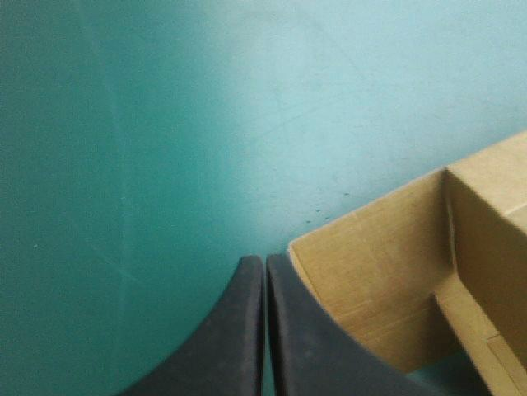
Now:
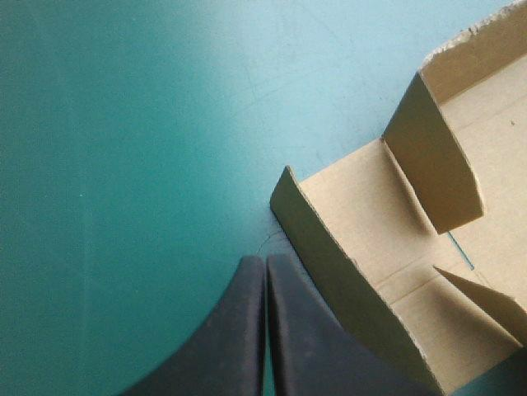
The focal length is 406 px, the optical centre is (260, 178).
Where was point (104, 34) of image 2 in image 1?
[148, 50]
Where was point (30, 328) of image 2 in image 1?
[73, 312]
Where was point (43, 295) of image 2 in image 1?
[86, 284]
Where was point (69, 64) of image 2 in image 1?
[116, 76]
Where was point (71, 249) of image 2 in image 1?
[112, 245]
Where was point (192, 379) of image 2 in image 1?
on the gripper
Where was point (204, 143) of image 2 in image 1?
[234, 158]
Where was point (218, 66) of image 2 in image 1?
[251, 89]
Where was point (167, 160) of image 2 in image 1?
[200, 171]
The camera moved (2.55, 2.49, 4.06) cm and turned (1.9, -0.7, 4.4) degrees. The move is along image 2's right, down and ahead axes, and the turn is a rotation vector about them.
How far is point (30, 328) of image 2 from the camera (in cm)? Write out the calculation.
Same point in image 1: (73, 312)
Lens distortion: small
With the camera's turn undone = (73, 312) rotated by (-1.9, 0.7, -4.4) degrees = (88, 340)
Parallax in x = 88 − 30 = 58 px
Pixels from centre = 88 − 260 = -172 px
Depth = (focal length × move right − pixels from centre × move ahead) / parallax = (406 × 2.55 − (-172) × 4.06) / 58 = (1035.3 − (-698.32)) / 58 = 1733.62 / 58 = 29.9 cm
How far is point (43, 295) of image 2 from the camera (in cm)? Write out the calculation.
Same point in image 1: (86, 284)
Lens distortion: small
With the camera's turn undone = (86, 284) rotated by (-1.9, 0.7, -4.4) degrees = (99, 311)
Parallax in x = 99 − 43 = 56 px
Pixels from centre = 99 − 260 = -161 px
Depth = (focal length × move right − pixels from centre × move ahead) / parallax = (406 × 2.55 − (-161) × 4.06) / 56 = (1035.3 − (-653.66)) / 56 = 1688.96 / 56 = 30.2 cm
